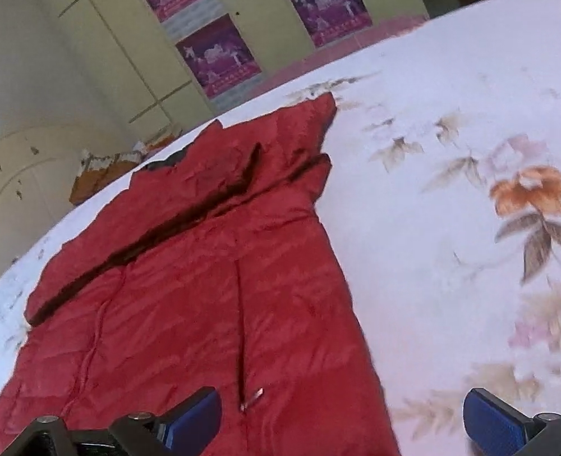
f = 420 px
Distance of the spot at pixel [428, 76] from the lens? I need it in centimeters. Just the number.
48.7
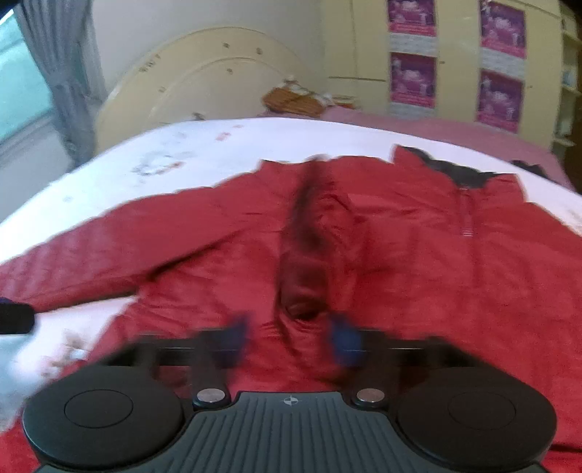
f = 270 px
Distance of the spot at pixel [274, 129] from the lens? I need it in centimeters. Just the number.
52.4
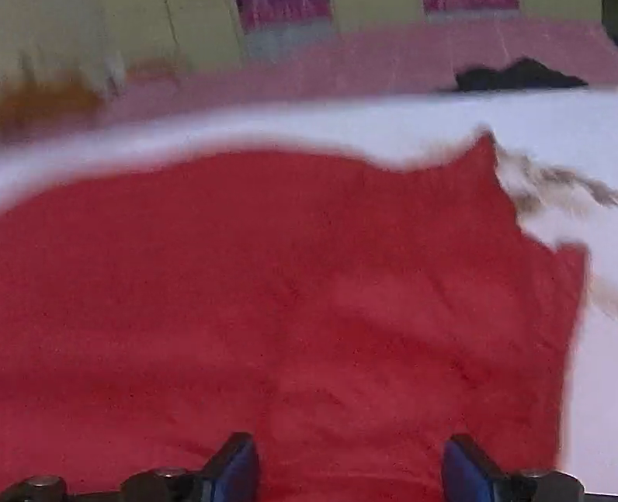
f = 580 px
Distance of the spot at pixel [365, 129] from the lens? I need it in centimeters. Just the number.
49.3
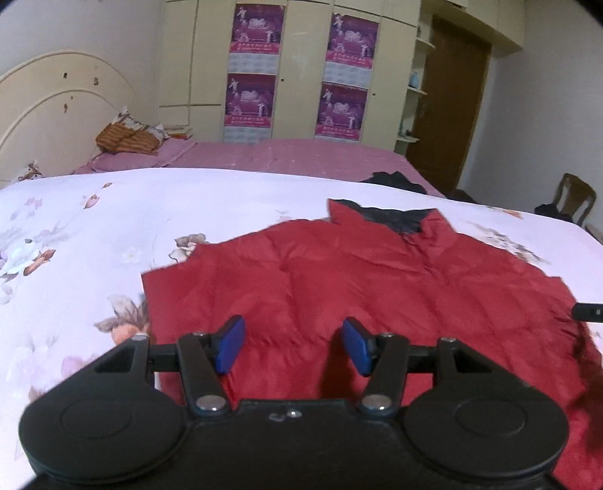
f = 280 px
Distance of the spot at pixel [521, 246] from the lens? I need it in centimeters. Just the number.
39.6
